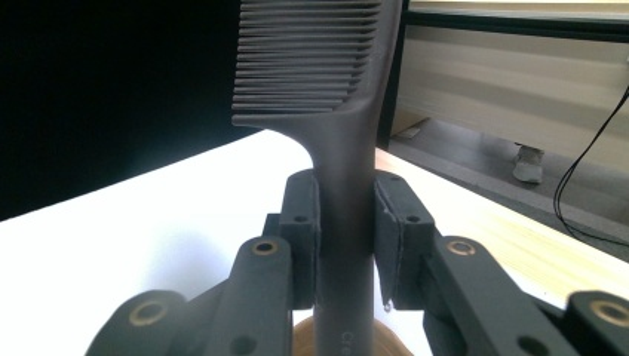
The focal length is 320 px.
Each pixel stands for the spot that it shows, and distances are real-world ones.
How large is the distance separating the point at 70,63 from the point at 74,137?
9.0cm

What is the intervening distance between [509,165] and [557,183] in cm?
22.0

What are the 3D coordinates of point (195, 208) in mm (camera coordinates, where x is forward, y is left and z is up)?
(352, 130, -34)

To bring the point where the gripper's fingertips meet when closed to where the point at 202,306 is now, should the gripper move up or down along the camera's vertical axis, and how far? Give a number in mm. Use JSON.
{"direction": "down", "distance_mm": 19}

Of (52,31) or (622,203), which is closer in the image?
(52,31)

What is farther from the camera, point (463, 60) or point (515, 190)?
point (515, 190)

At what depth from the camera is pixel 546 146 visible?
1209 millimetres

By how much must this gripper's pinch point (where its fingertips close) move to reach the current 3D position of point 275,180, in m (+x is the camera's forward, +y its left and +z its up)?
(0.274, 0.055, 0.003)

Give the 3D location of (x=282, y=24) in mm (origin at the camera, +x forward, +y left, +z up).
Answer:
(84, 8, 40)

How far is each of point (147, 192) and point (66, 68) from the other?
170mm

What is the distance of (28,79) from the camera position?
0.35m

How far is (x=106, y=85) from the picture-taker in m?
0.41

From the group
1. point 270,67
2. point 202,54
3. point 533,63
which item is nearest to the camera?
point 270,67

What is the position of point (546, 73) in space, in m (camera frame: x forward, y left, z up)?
(1.117, -0.813, 0.363)

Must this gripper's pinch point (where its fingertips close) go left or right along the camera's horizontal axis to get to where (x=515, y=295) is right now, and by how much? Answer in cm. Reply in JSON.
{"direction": "right", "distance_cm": 2.5}

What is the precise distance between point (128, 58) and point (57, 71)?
7.8cm

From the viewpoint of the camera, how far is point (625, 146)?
3.372 feet

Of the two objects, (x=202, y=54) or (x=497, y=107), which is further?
(x=497, y=107)

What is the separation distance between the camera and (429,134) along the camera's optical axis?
6.495 feet

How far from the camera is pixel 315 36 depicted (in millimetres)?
82

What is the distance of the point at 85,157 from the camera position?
1.375 feet

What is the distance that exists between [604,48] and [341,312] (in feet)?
4.30

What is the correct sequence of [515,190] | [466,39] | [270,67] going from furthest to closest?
[515,190], [466,39], [270,67]

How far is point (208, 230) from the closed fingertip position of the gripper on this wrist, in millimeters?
239

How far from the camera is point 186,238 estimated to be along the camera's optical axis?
1.021 ft

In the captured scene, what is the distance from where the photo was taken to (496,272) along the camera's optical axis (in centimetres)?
6.0

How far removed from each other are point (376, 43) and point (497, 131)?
1466 mm
